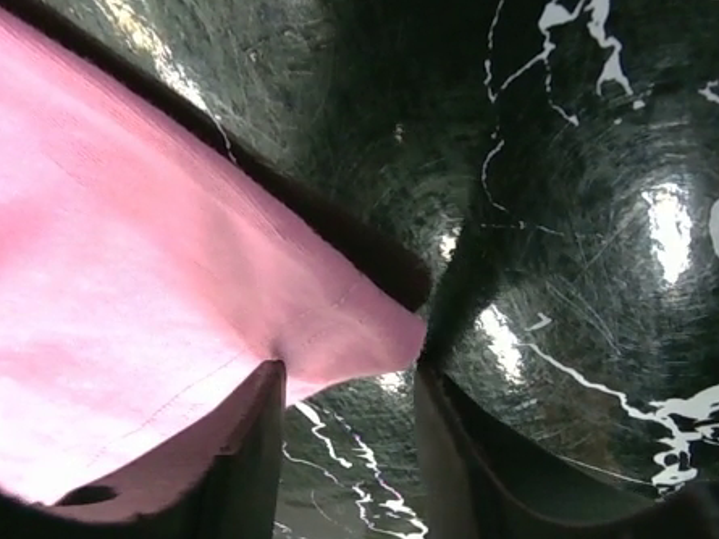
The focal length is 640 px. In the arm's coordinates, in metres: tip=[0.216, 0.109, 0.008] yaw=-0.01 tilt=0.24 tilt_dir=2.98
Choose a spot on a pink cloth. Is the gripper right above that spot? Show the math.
Pink cloth: at (63, 278)
Going straight down, the gripper lands at: (348, 376)
Offset right in the image ≈ -0.064 m
Offset up in the image ≈ 0.021 m
Image right, in the arm's axes = (cos(yaw), sin(yaw)) = (cos(-0.01), sin(-0.01)) = (1.000, -0.010)
Image up, in the arm's axes = (-sin(yaw), cos(yaw)) = (0.010, 1.000)
Move = offset right · image right + offset up · image up = -0.064 · (1.000, -0.010) + 0.021 · (0.010, 1.000) = (-0.064, 0.022) m
Goal = tip + move = (0.216, 0.109) + (-0.064, 0.022) = (0.152, 0.131) m
Distance to move = √((-0.064)² + 0.022²) = 0.068 m
Lined up (within 0.02 m)? 0.068 ≥ 0.02, so no
